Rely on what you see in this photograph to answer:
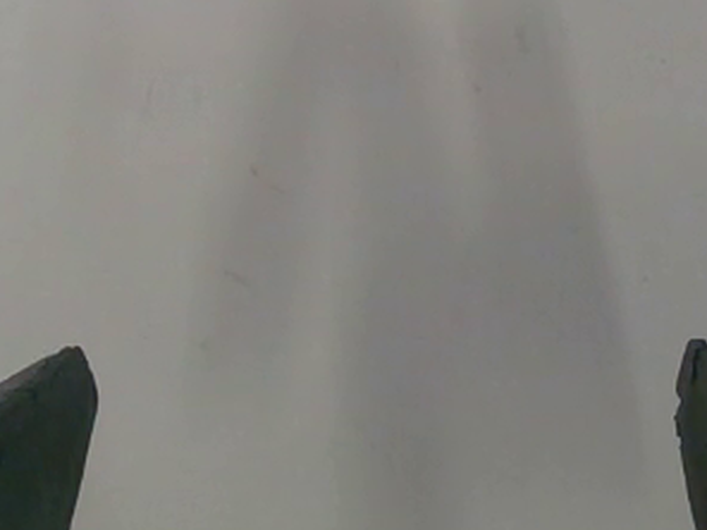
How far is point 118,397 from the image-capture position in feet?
0.811

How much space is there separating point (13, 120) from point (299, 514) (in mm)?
143

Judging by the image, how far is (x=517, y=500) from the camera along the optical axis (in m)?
0.223

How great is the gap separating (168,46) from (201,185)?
5.1cm

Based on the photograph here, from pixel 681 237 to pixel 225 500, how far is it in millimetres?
125

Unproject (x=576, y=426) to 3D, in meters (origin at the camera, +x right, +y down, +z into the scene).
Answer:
(0.050, 0.036, 0.229)

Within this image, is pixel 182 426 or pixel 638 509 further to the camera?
pixel 182 426

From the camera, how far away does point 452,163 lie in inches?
10.53

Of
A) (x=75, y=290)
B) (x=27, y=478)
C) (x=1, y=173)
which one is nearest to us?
(x=27, y=478)

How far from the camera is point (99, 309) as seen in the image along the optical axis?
259 mm

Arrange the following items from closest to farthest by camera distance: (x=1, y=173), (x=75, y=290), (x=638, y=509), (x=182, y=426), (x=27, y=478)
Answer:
(x=27, y=478) < (x=638, y=509) < (x=182, y=426) < (x=75, y=290) < (x=1, y=173)

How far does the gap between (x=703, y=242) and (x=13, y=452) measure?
0.593 feet

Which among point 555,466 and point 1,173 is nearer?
point 555,466

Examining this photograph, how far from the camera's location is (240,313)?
25.4 cm

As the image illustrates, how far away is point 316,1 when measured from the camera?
0.987ft

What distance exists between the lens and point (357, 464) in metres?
0.232

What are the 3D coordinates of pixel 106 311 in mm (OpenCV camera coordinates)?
(-61, 12, 259)

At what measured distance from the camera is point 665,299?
24.1cm

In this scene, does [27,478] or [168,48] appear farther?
[168,48]

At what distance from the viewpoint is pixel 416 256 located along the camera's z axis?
0.256 metres

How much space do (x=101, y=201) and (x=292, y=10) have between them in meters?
0.079

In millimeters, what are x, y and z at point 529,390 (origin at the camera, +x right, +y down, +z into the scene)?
(40, 29, 235)

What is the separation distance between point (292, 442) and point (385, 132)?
88 mm
